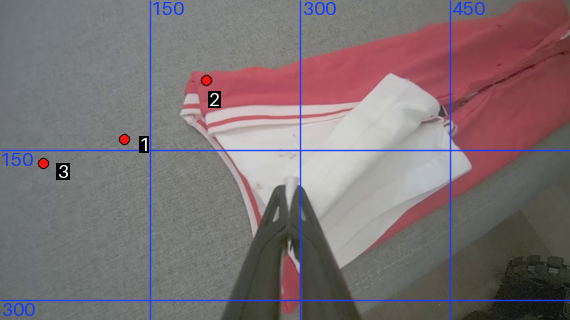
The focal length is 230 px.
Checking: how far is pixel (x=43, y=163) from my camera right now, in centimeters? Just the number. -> 16.8
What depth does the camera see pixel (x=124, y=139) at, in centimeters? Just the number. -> 17.3
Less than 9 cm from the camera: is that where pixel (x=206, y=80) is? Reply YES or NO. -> NO
